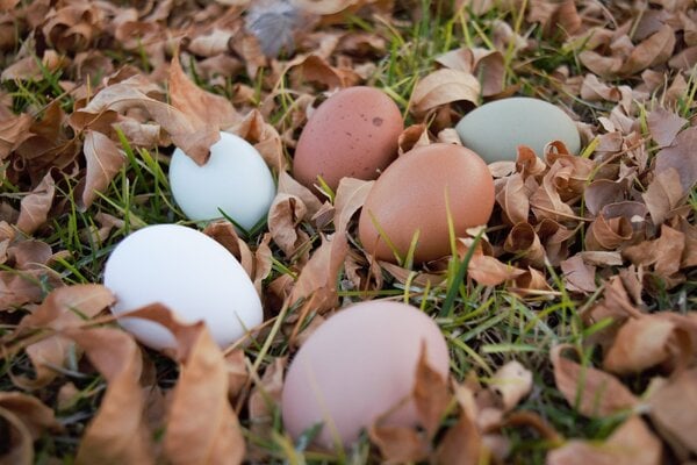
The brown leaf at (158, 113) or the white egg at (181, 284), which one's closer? white egg
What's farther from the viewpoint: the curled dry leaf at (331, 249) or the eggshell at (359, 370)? curled dry leaf
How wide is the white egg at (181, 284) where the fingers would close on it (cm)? 4.0
